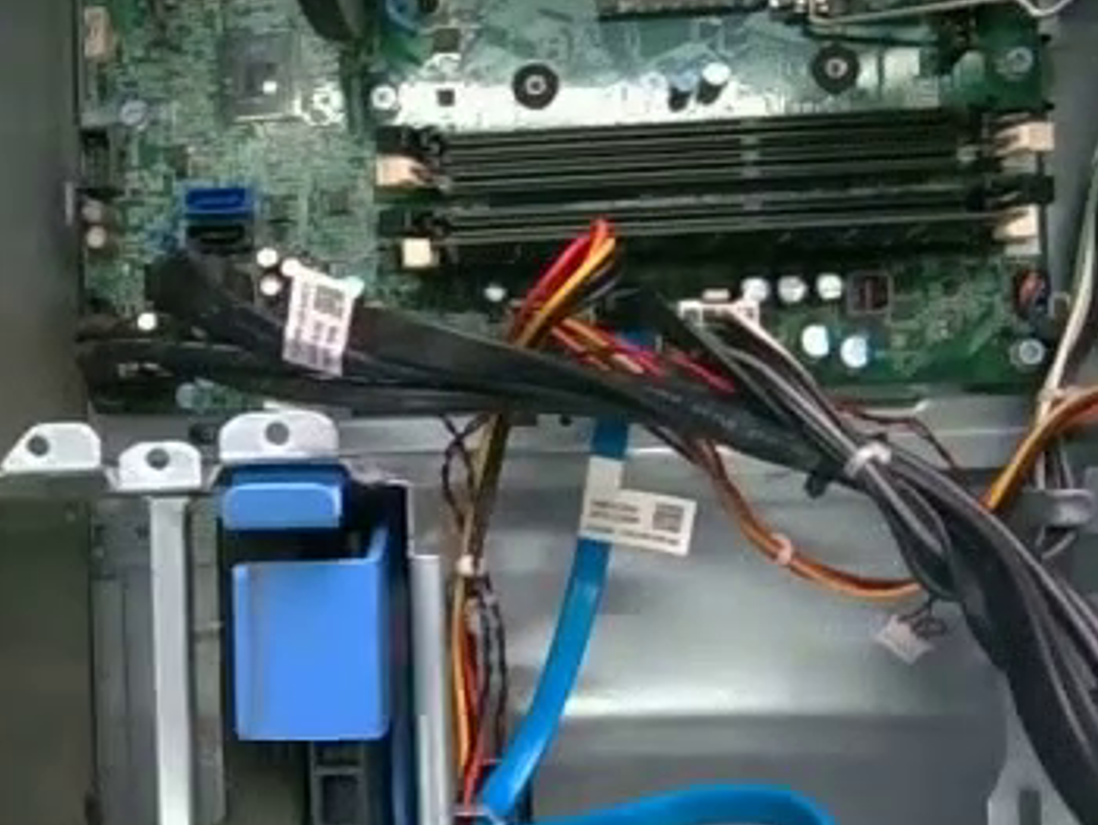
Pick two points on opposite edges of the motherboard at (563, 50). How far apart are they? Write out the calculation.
True size ≈ 24.3 cm
Edges: (83, 50), (1043, 50)
Size in pixels = 1043 - 83 = 960 px
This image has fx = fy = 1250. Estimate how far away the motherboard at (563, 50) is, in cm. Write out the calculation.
Distance = focal length * true size / size in pixels = 1250 * 24.3 / 960 = 31.6 cm
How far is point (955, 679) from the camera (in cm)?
32.3
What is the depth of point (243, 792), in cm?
18.7
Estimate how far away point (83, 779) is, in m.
0.325
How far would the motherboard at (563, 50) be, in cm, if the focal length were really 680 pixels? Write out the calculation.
Distance = focal length * true size / size in pixels = 680 * 24.3 / 960 = 17.2 cm
